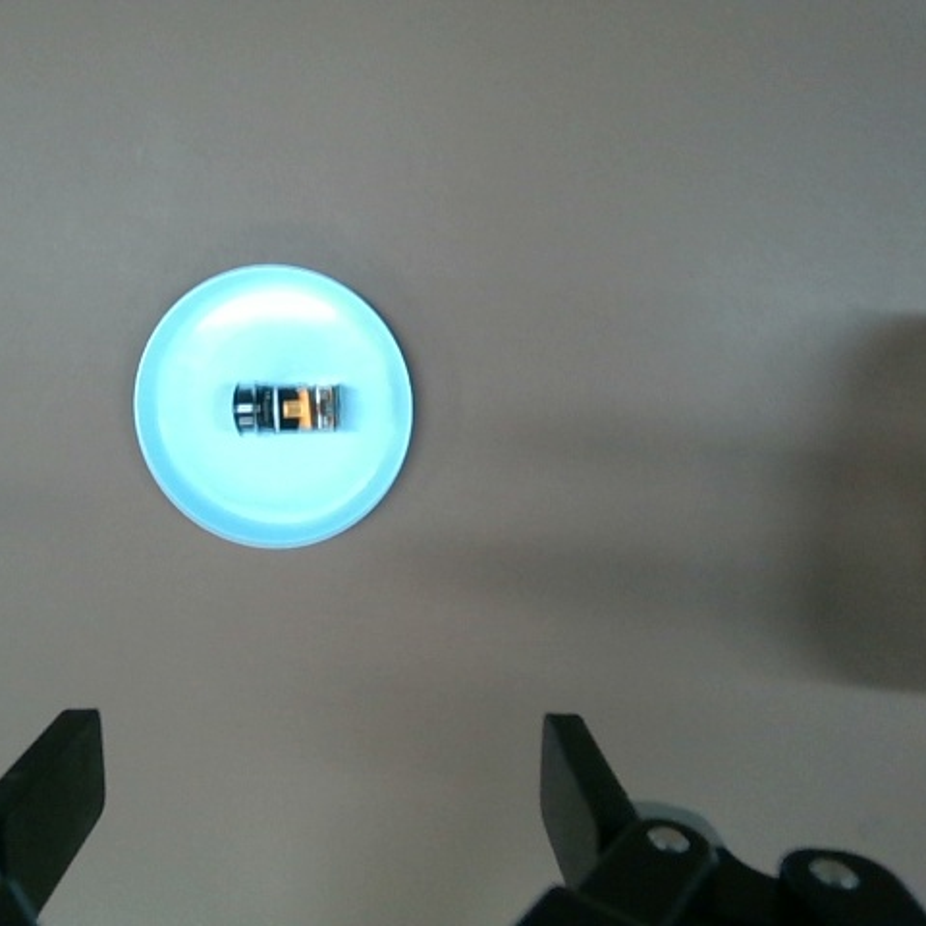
Prompt: What lateral and vertical jog brings the TCP onto the line toward the light blue plate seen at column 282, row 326?
Response: 0.048 m left; 0.128 m up

Prompt: If the end effector travels 0.7 m straight along where it's pointed, does it stop short of the light blue plate? Return a boolean.
Response: false

